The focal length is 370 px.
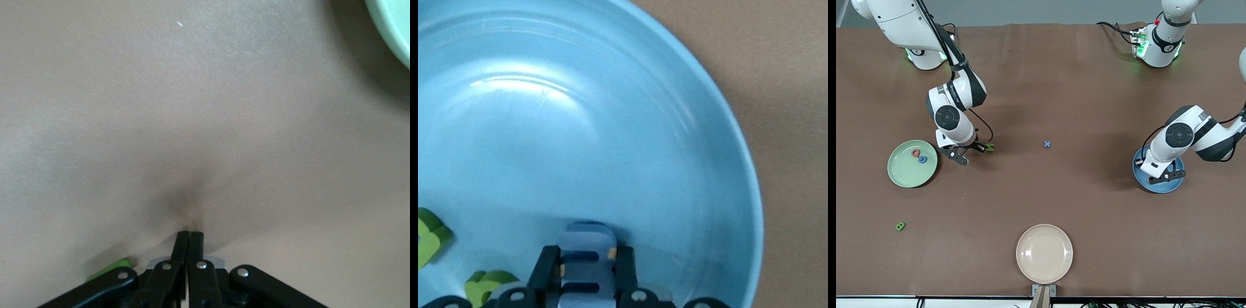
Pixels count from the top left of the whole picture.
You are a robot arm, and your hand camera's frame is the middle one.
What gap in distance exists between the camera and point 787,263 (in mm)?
166

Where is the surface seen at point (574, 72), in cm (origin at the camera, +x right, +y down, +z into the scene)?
(-2.0, -3.3, 15.0)

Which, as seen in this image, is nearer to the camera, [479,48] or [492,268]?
[479,48]

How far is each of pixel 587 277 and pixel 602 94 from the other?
74mm

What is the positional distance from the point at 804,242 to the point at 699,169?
0.06 meters

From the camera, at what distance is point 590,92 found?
0.15 meters

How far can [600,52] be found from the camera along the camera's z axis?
0.14m

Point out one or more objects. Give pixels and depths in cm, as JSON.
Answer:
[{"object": "pale blue foam letter", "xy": [586, 267], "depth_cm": 14.9}, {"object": "bright blue glossy plate", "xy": [520, 98], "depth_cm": 15.5}]

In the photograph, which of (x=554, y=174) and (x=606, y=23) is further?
(x=554, y=174)

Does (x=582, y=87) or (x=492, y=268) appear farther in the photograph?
(x=492, y=268)

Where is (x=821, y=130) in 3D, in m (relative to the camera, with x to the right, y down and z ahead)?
(0.080, -0.010, 0.152)

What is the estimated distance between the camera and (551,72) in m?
0.15

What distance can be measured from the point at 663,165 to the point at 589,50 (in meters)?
0.06

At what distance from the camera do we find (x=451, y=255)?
0.572 ft

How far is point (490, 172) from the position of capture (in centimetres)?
16.4

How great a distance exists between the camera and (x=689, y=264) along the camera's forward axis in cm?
16.2

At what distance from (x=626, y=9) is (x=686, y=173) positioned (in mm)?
70

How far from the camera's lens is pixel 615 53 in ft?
0.47
